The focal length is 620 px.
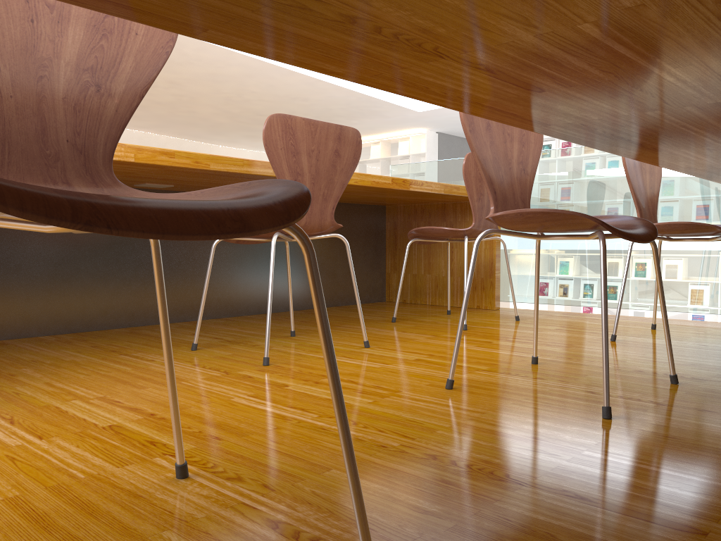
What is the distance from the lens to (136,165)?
180cm

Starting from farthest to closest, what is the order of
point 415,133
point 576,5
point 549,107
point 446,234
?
point 415,133 → point 446,234 → point 549,107 → point 576,5

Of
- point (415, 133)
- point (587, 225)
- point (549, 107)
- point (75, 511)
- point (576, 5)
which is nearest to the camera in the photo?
point (576, 5)

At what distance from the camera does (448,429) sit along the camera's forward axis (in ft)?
3.66

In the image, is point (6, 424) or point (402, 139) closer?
point (6, 424)

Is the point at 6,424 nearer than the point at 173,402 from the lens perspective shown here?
No

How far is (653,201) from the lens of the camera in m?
2.30

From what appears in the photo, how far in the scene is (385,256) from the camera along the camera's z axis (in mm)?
3629

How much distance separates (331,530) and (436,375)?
891mm

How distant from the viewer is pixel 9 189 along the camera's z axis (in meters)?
0.41

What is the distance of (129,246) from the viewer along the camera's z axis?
248cm

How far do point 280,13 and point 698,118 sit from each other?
862 mm

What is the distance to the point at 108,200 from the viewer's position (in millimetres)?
458

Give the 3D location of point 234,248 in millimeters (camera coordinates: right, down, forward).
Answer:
(-575, -101, 2855)

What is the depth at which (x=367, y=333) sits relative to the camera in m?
2.32

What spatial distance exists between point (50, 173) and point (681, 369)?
5.16 ft

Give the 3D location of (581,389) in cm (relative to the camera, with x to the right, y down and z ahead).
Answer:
(50, 27, 142)

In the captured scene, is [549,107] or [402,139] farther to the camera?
[402,139]

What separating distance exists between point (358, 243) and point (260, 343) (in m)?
1.46

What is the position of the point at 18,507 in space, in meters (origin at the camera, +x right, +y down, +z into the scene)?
(-0.43, 0.30, 0.78)

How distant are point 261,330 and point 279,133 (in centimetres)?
94

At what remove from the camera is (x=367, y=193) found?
2754mm

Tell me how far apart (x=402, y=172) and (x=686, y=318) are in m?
7.22
